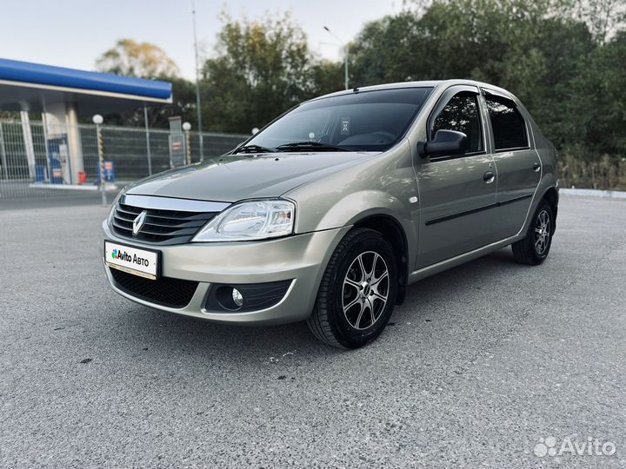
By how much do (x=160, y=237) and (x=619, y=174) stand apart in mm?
15865

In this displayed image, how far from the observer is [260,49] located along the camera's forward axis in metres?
34.5

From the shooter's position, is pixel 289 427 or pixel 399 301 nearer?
pixel 289 427

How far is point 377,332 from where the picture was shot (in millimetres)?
3076

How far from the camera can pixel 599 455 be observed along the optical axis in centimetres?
193

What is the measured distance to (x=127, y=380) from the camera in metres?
2.63

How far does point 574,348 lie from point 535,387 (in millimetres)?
664

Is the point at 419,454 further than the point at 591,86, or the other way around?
the point at 591,86

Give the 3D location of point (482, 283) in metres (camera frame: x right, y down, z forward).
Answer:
(1.50, 0.44, 4.41)

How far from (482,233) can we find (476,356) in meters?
1.38

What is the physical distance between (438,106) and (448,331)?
1.59 meters

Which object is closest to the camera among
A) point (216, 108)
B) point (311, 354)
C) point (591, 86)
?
point (311, 354)

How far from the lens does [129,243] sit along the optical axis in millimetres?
2857

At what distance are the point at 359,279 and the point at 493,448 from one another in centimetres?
119

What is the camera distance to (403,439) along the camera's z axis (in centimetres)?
206

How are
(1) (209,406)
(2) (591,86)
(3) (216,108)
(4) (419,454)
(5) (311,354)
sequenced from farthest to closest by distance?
(3) (216,108) → (2) (591,86) → (5) (311,354) → (1) (209,406) → (4) (419,454)

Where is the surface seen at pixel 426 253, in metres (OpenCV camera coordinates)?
(0.78, 0.13, 3.41)

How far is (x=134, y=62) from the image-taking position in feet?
191

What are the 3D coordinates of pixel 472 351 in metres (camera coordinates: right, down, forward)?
(0.94, 0.69, 2.94)

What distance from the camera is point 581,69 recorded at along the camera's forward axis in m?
19.0

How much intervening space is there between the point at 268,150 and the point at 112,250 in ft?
4.30

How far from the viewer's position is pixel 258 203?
2.58 metres

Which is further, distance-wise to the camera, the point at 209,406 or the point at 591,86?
the point at 591,86
